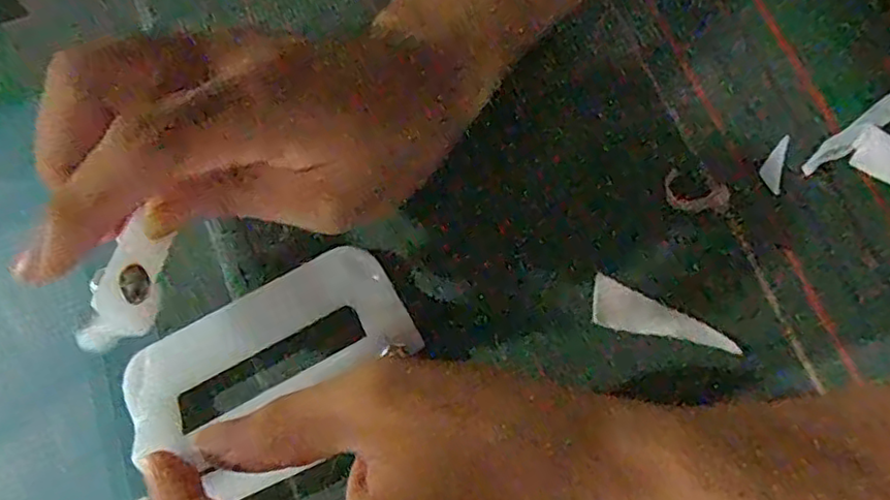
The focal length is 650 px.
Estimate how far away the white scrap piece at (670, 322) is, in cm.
28.0
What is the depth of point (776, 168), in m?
0.290
